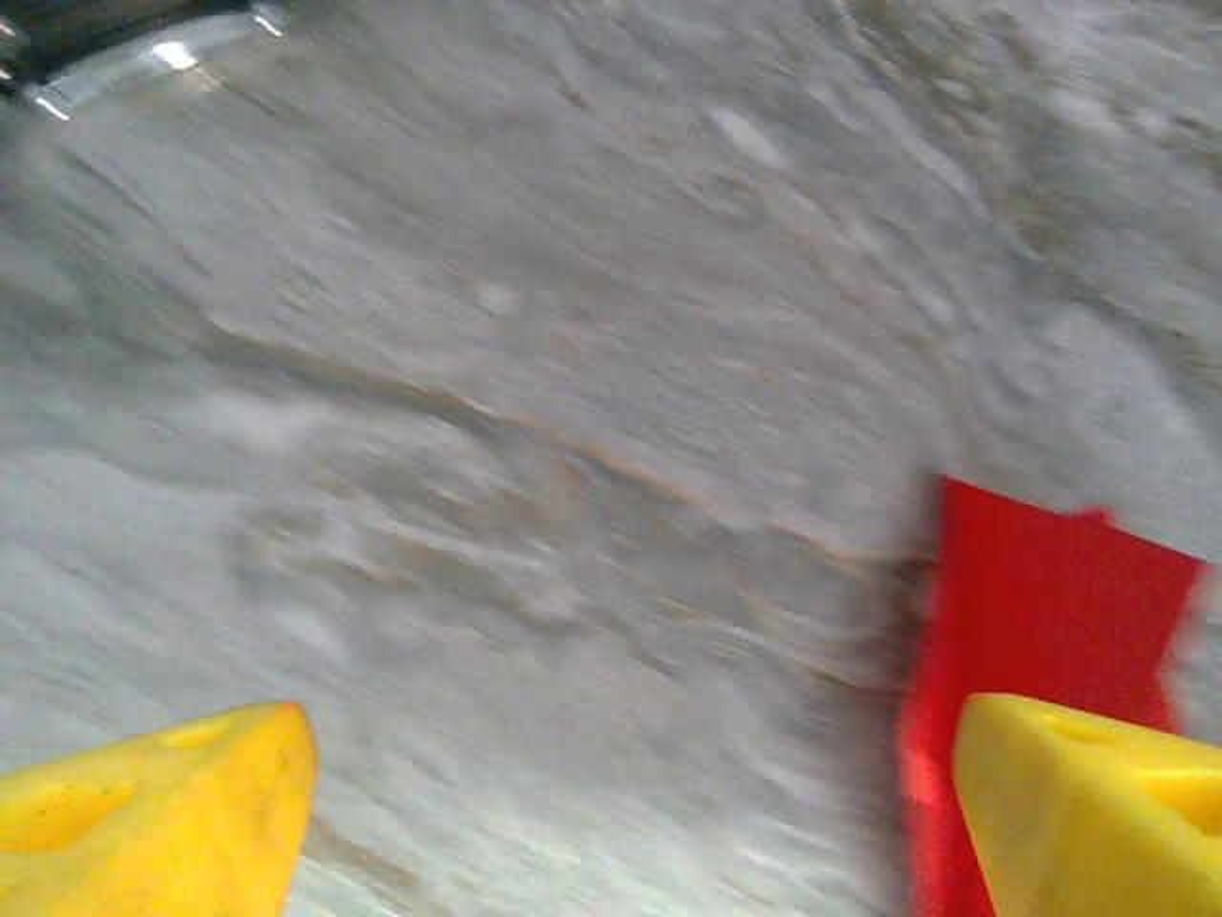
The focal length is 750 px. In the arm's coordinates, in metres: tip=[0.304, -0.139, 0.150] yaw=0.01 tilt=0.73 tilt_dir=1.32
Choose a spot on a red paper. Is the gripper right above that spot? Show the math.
Red paper: at (1033, 593)
Spot straight below the gripper: (528, 691)
Offset right in the picture ≈ 0.145 m
Offset up in the picture ≈ 0.029 m
Picture right, in the arm's axes = (cos(yaw), sin(yaw)) = (cos(0.01), sin(0.01)) = (1.000, 0.010)
Picture up, in the arm's axes = (-sin(yaw), cos(yaw)) = (-0.010, 1.000)
Move = offset right × picture right + offset up × picture up = 0.145 × (1.000, 0.010) + 0.029 × (-0.010, 1.000) = (0.145, 0.030) m
Target = tip + move = (0.304, -0.139) + (0.145, 0.030) = (0.449, -0.109) m
Distance to move = √(0.145² + 0.030²) = 0.148 m
Lined up (within 0.02 m)? 0.148 ≥ 0.02, so no
